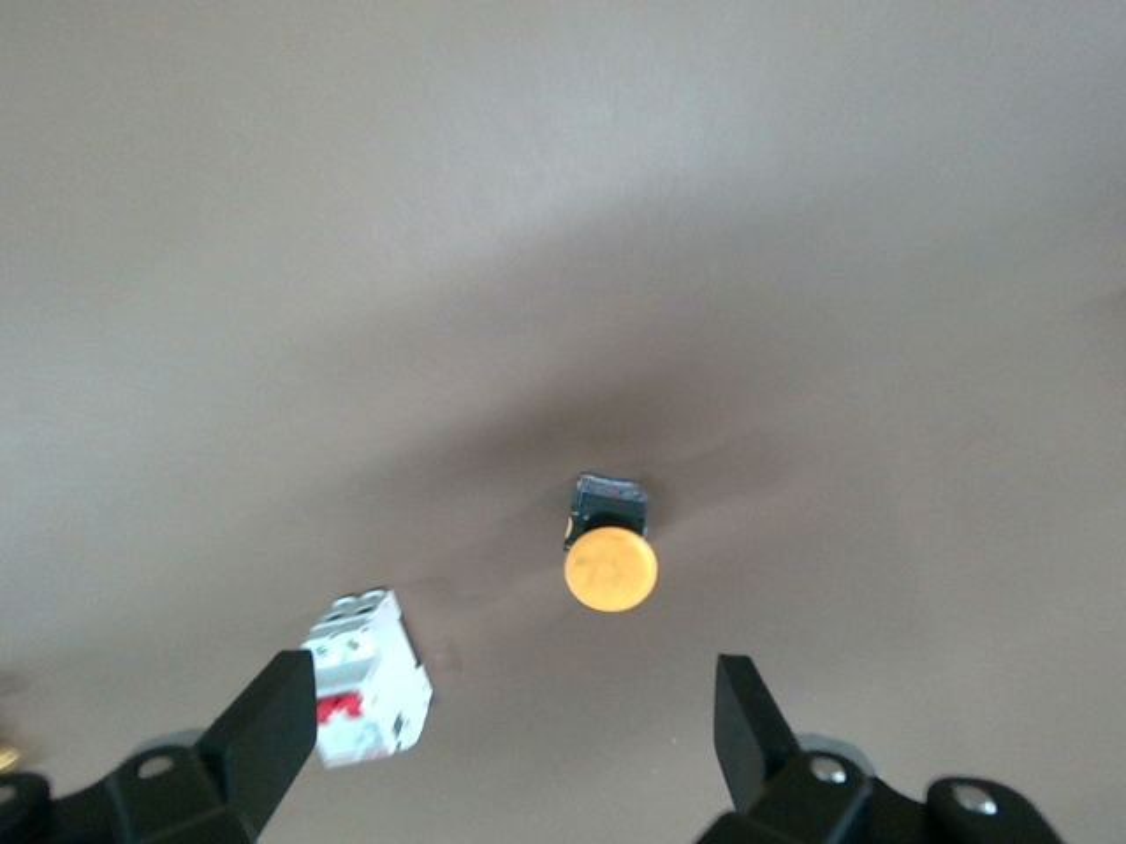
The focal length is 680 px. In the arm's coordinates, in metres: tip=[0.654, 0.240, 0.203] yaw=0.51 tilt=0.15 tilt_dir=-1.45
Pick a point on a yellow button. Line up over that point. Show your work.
Yellow button: at (611, 563)
Spot straight below the gripper: (565, 440)
Error right in the picture ≈ 0.023 m
Error up in the picture ≈ -0.030 m
Picture right, in the arm's axes = (cos(yaw), sin(yaw)) = (cos(0.51), sin(0.51)) = (0.873, 0.488)
Picture up, in the arm's axes = (-sin(yaw), cos(yaw)) = (-0.488, 0.873)
Move = error right * picture right + error up * picture up = 0.023 * (0.873, 0.488) + (-0.030) * (-0.488, 0.873) = (0.035, -0.015) m
Goal = tip + move = (0.654, 0.240) + (0.035, -0.015) = (0.689, 0.225) m
Length of the move = sqrt(0.035^2 + (-0.015)^2) = 0.038 m
Already lined up (within 0.02 m)? 0.038 >= 0.02, so no
